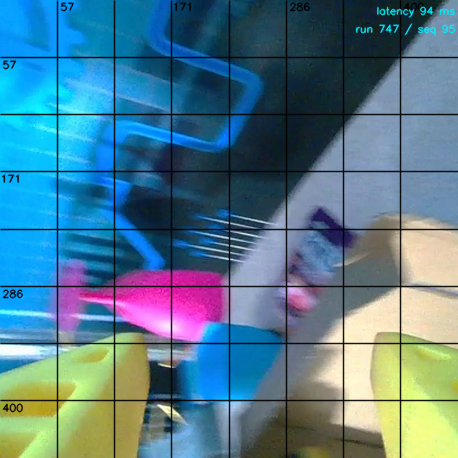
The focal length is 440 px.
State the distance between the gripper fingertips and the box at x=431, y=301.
22.7 centimetres.
